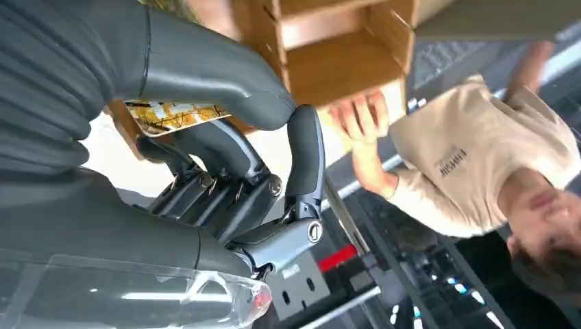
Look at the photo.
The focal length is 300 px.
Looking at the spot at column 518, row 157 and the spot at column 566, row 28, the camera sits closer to the spot at column 566, row 28.
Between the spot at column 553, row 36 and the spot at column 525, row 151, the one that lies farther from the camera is the spot at column 525, row 151.
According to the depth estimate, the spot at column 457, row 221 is 75 centimeters from the camera.
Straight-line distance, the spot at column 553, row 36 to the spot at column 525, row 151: 62 centimeters.
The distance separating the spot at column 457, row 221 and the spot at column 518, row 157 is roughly 21 centimeters.
